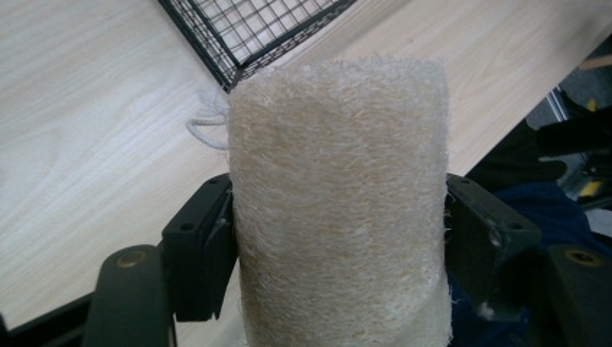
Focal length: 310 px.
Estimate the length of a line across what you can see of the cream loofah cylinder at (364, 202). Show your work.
True size ≈ 5.1 cm
Endpoints: (234, 204), (443, 201)
Size in the image = √((443 - 234)² + (204 - 201)²) = 209 px
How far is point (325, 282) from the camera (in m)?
0.069
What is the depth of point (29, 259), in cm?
21.8
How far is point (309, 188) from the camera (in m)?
0.067
